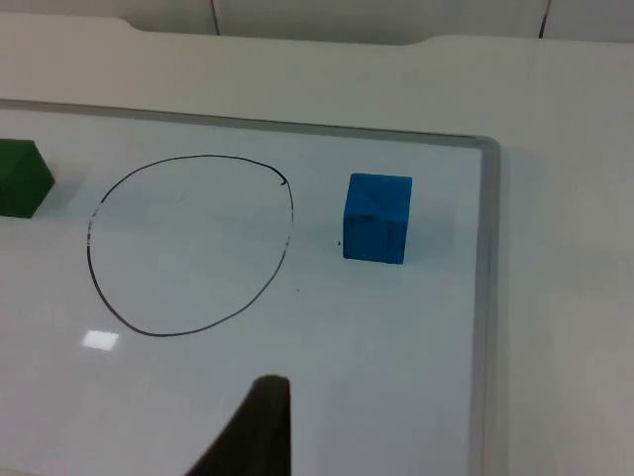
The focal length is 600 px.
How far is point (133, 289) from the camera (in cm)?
47.9
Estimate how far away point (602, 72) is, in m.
0.64
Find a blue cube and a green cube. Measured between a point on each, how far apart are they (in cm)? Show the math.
Blue cube: at (376, 218), depth ~ 44.1 cm
Green cube: at (19, 179), depth ~ 52.1 cm
Difference in the image plane ~ 30.0 cm
Depth difference = 52.1 - 44.1 = 8.0 cm
Straight-line distance = sqrt(difference in the image plane**2 + depth difference**2) = sqrt(30.0**2 + 8.0**2) = 31.0 cm
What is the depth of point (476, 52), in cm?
68.0
